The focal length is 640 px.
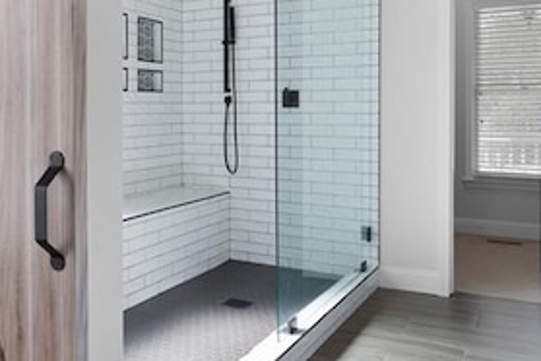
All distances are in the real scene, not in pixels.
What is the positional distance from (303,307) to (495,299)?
1.42 metres

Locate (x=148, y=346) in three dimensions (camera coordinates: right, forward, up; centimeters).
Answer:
(-58, 304, -77)

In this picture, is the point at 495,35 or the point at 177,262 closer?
the point at 177,262

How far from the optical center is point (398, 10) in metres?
3.97

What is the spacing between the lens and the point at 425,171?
159 inches

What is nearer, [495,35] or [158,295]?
[158,295]

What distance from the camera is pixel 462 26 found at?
6.12 metres

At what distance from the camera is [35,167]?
1264 millimetres

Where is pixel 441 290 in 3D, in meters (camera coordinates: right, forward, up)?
(0.98, 4.07, -0.63)

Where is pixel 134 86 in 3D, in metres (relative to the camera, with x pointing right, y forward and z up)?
(-0.91, 4.16, 0.63)

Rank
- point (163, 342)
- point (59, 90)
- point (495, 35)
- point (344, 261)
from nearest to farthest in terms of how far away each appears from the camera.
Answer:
point (59, 90)
point (163, 342)
point (344, 261)
point (495, 35)

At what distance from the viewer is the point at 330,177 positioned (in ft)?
11.5

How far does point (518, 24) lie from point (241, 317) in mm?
3967

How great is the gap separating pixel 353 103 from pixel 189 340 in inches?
64.0

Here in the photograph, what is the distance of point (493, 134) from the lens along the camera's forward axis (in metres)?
6.20

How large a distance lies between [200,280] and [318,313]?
1094 mm

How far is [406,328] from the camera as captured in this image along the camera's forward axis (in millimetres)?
3506

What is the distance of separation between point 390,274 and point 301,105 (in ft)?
4.81

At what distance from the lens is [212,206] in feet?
14.4

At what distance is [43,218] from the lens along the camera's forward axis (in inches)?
48.6

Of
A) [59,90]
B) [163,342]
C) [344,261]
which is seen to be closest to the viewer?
[59,90]

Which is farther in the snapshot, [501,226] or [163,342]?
[501,226]

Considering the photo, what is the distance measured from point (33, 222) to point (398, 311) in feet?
9.28
